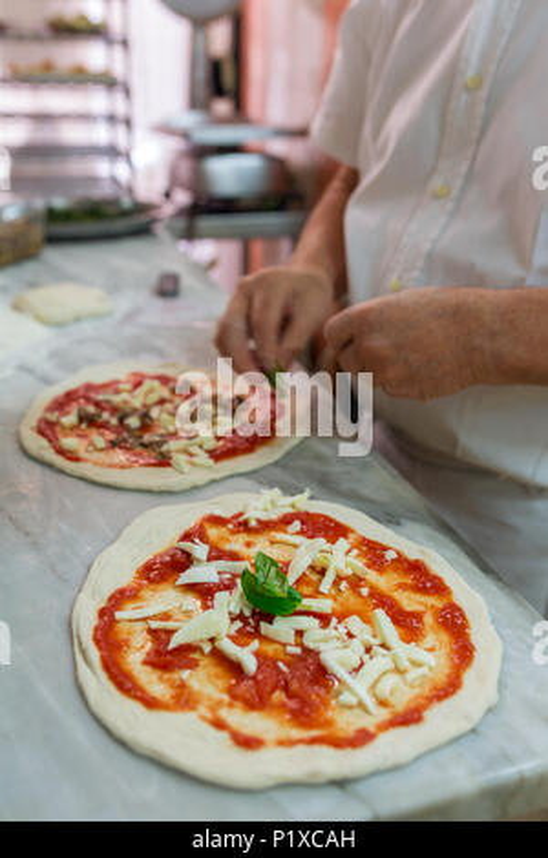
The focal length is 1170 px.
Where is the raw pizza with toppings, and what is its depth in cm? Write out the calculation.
Position in the image: (278, 643)
Edges: (73, 621), (497, 661)
Apparent span = √((497 − 73)² + (661 − 621)²) = 426 px
Physical span ≈ 35.8 cm
Depth = focal length × physical span ÷ apparent span = 1170 × 35.8 ÷ 426 = 98.3 cm
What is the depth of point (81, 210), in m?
2.100
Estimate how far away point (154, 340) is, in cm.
158.9
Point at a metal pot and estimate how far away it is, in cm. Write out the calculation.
Position in the image: (232, 176)
Edges: (174, 174), (289, 177)
Apparent span = √((289 − 174)² + (177 − 174)²) = 115 px
Physical span ≈ 22.8 cm
Depth = focal length × physical span ÷ apparent span = 1170 × 22.8 ÷ 115 = 232.0 cm
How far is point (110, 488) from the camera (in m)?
1.210
